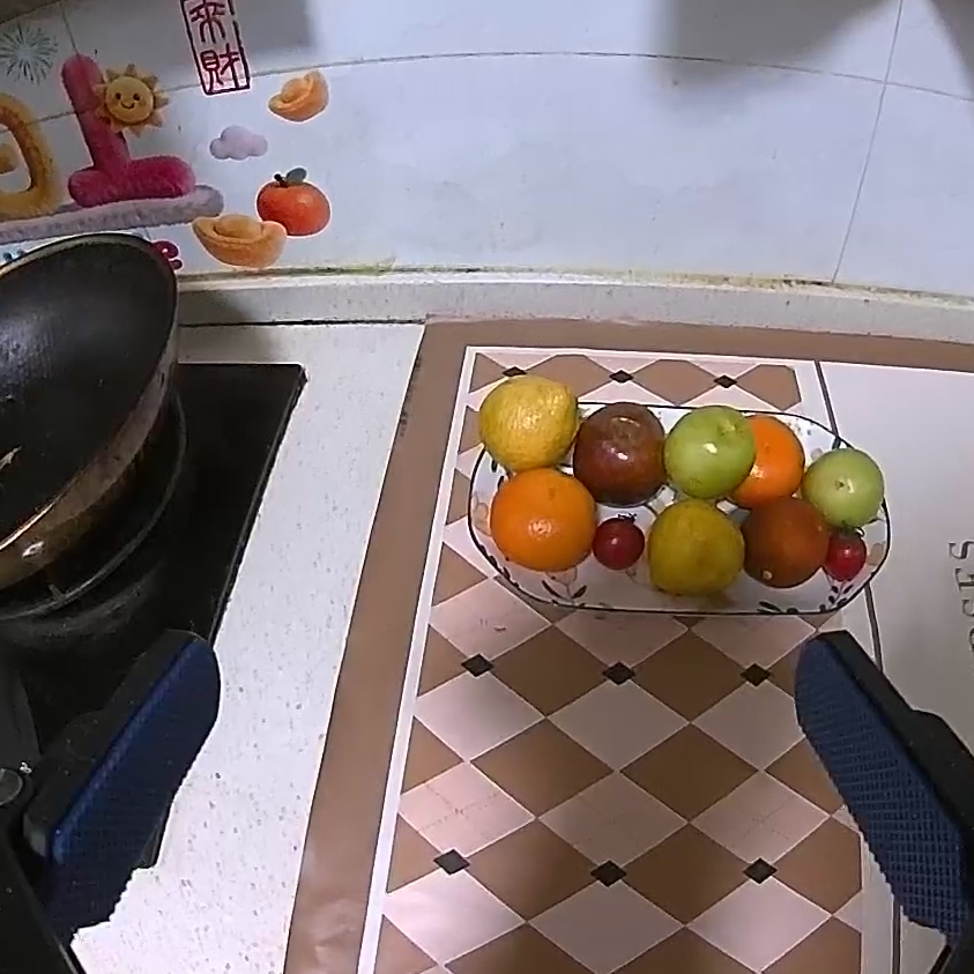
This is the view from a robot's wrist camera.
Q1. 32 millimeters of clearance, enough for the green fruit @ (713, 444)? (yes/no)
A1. No.

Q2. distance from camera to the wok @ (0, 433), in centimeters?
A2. 45.9

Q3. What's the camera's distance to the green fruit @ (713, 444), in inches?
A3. 15.2

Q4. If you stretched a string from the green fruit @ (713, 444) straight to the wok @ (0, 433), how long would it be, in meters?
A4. 0.522

